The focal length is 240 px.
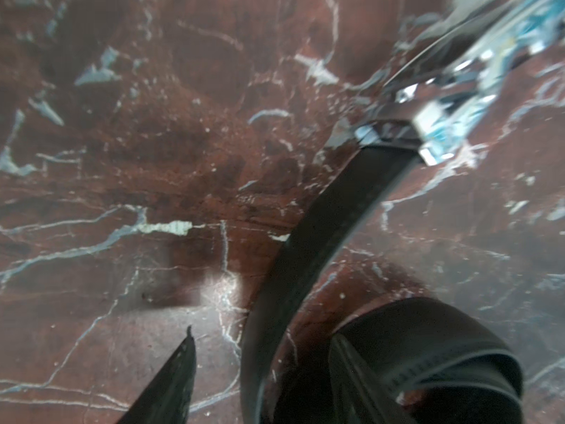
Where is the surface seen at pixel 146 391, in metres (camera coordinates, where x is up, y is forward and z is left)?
(-0.048, 0.065, 0.039)

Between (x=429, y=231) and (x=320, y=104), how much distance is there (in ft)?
0.299

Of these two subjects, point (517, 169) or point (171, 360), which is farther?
point (517, 169)

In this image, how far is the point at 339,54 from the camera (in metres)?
0.097

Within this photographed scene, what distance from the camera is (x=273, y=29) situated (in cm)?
8.7

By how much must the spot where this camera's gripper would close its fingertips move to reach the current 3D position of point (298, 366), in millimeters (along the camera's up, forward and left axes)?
(-34, 44, -16)

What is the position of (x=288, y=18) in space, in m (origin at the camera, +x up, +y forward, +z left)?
(0.067, 0.088, -0.002)

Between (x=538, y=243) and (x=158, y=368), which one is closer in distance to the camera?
(x=158, y=368)

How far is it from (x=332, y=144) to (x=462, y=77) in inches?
1.81

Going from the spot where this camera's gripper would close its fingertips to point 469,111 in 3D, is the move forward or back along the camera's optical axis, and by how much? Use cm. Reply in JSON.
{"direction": "back", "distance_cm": 1.9}

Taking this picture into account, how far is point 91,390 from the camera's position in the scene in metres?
0.106

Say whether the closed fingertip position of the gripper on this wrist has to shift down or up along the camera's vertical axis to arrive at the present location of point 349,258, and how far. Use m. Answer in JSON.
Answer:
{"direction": "up", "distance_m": 0.027}

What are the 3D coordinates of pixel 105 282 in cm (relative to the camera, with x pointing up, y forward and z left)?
(-2.8, 9.4, 7.5)

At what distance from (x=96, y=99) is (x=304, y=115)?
7.6 cm

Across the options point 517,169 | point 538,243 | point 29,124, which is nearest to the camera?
point 29,124

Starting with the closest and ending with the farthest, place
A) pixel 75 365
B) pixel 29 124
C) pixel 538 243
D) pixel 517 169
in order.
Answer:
pixel 29 124 → pixel 75 365 → pixel 517 169 → pixel 538 243

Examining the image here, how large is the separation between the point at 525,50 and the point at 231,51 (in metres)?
0.092

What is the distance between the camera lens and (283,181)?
0.345 ft

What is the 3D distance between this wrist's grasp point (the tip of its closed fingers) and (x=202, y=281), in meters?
0.038

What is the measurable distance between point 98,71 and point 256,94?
5.4cm

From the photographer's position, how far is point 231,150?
9.5 cm

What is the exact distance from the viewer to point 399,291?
0.145 m

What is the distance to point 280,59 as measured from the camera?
0.299ft

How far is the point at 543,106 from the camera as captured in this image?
0.444 feet

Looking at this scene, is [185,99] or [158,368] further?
[158,368]

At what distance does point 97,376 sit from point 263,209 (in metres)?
0.107

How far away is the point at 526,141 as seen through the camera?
0.139m
